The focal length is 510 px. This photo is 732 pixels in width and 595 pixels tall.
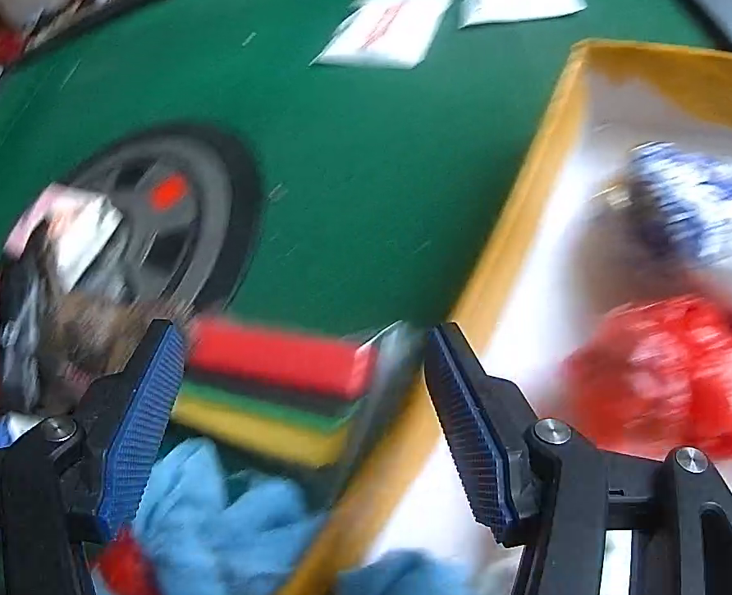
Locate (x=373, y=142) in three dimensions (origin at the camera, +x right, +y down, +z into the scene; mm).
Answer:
(5, -80, 257)

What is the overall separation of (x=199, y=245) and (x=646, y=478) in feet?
0.761

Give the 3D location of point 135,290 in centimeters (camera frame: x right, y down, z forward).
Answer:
(-12.1, -0.1, 25.0)

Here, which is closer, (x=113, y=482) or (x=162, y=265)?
(x=113, y=482)

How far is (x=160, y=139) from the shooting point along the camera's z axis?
32.1cm

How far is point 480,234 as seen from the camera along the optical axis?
21.0 cm

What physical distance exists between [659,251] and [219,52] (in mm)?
360

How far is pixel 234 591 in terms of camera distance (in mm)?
122

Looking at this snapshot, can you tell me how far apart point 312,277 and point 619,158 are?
0.145 meters

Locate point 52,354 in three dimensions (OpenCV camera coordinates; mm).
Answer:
(-136, 30, 193)

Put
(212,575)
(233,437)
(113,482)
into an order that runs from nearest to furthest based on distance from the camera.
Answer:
(113,482)
(212,575)
(233,437)

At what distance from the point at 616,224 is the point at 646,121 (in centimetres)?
6.6

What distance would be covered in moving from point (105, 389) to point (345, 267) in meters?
0.143

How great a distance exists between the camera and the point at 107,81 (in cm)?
41.5

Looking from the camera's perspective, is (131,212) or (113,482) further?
(131,212)

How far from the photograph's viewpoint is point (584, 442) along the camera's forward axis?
81mm

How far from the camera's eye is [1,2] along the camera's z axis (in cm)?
205.9

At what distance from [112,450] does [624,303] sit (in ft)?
0.533

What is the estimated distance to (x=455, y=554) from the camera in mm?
143

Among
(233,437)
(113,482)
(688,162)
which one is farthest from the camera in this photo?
(233,437)

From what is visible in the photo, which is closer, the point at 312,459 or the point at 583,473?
the point at 583,473

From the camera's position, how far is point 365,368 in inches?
6.92

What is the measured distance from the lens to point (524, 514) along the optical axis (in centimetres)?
7.2
